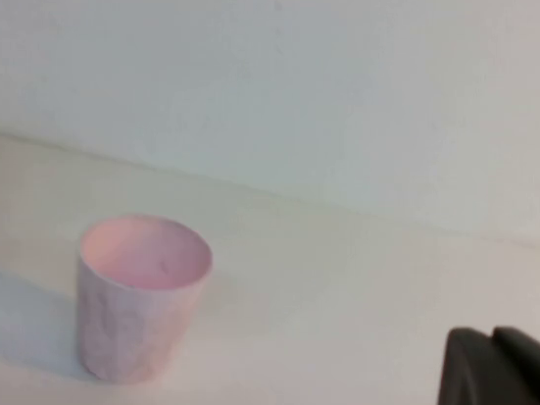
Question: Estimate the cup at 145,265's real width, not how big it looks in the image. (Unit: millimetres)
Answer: It measures about 65 millimetres.

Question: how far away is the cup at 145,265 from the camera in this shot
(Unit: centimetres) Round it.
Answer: Depth: 37 centimetres.

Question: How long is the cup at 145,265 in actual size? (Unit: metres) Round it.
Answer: That's around 0.10 metres.

